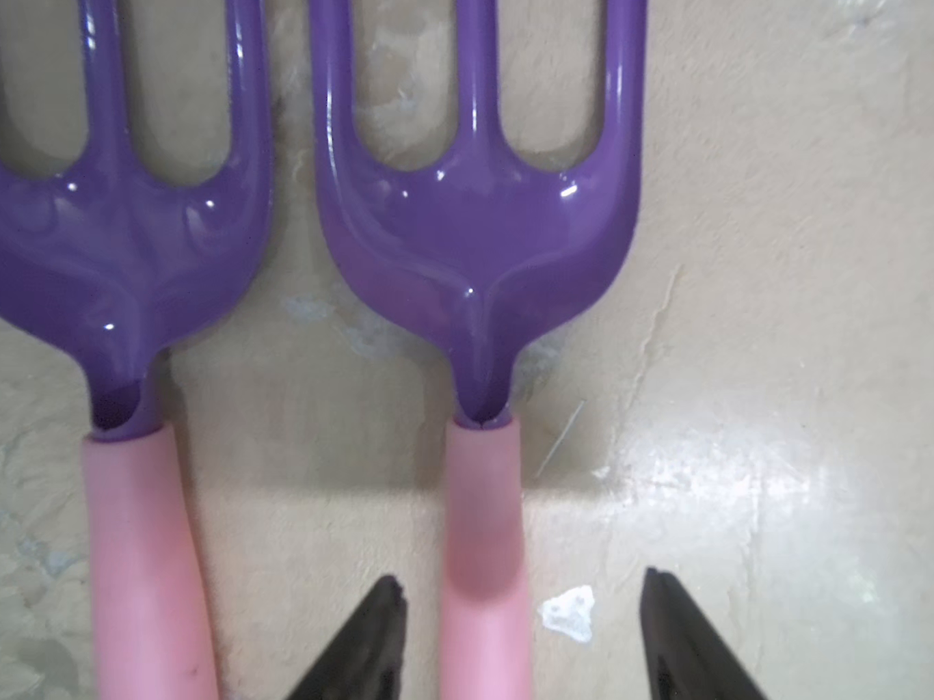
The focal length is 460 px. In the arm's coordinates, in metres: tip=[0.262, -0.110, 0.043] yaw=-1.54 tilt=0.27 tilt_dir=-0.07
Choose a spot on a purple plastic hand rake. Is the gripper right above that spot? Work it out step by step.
Purple plastic hand rake: at (108, 258)
Where the gripper would land: (528, 566)
Gap right in the picture ≈ -0.093 m
Gap up in the picture ≈ 0.065 m
Picture right, in the arm's axes = (cos(yaw), sin(yaw)) = (cos(-1.54), sin(-1.54)) = (0.031, -1.000)
Picture up, in the arm's axes = (-sin(yaw), cos(yaw)) = (1.000, 0.031)
Move = gap right × picture right + gap up × picture up = -0.093 × (0.031, -1.000) + 0.065 × (1.000, 0.031) = (0.062, 0.095) m
Goal = tip + move = (0.262, -0.110) + (0.062, 0.095) = (0.324, -0.015) m
Length of the move = √(0.062² + 0.095²) = 0.113 m
Lined up (within 0.02 m)? 0.113 ≥ 0.02, so no
